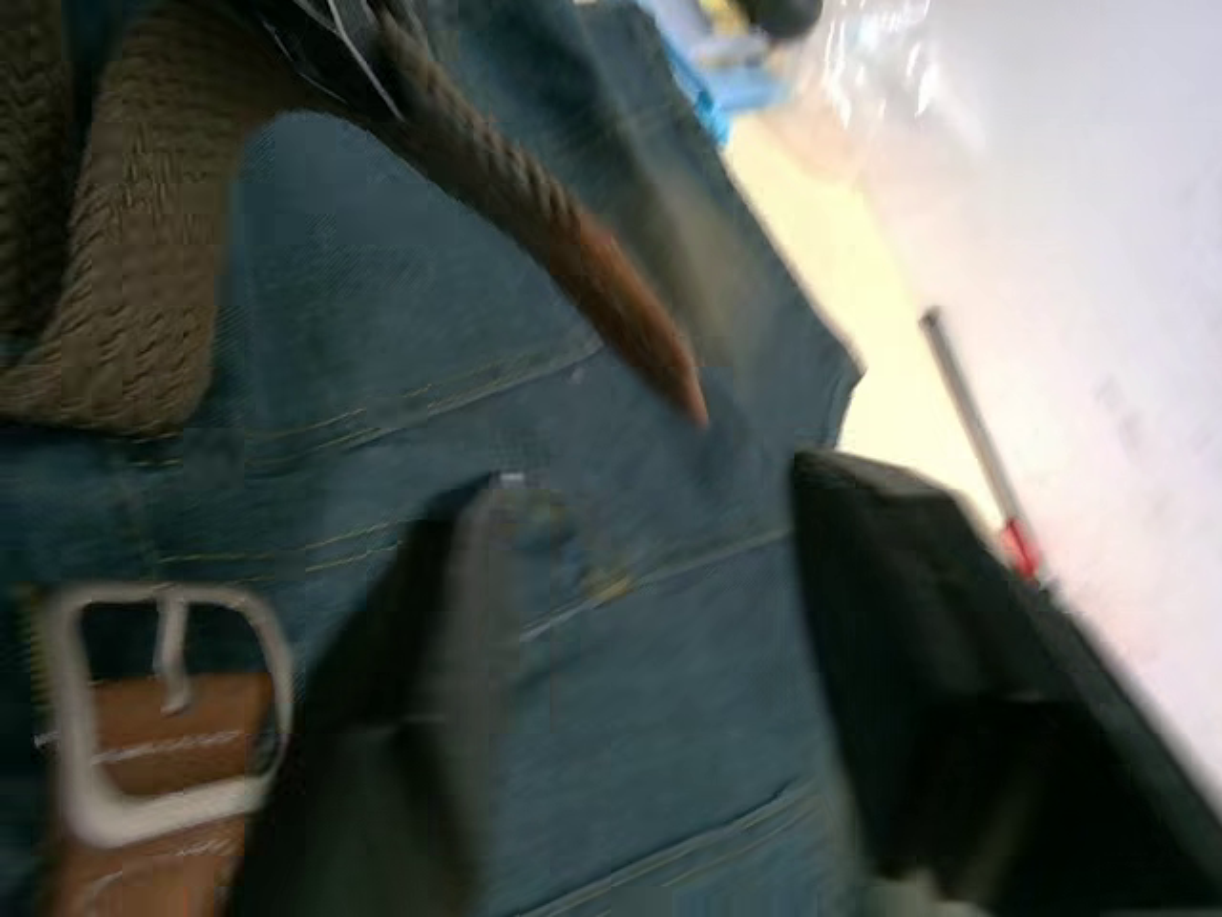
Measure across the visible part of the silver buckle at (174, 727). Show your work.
Physical size ≈ 4.7 cm
Endpoints: (161, 582), (184, 828)
Size in pixels = sqrt((184 - 161)^2 + (828 - 582)^2) = 247 px
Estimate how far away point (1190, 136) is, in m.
0.510
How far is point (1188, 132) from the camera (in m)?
0.511
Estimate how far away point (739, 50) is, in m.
0.499
